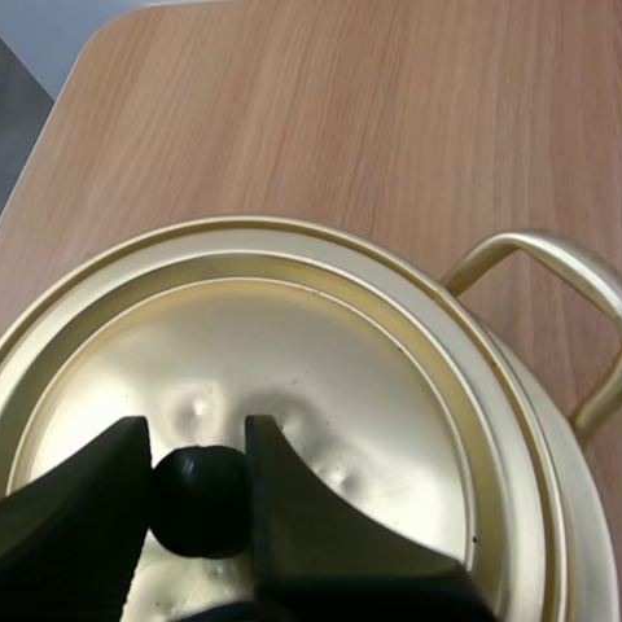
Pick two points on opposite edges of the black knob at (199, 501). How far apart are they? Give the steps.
Physical size ≈ 2.5 cm
Edge pixels: (199, 447), (199, 557)
Size in pixels = 557 - 447 = 110 px
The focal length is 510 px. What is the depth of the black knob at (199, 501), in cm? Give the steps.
Distance from the camera = focal length · physical size / size in pixels = 510 · 2.5 / 110 = 11.6 cm
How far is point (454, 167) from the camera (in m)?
0.24
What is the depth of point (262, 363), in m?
0.15
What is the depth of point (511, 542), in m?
0.12
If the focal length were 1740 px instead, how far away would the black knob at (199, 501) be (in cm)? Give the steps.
Distance from the camera = focal length · physical size / size in pixels = 1740 · 2.5 / 110 = 39.5 cm
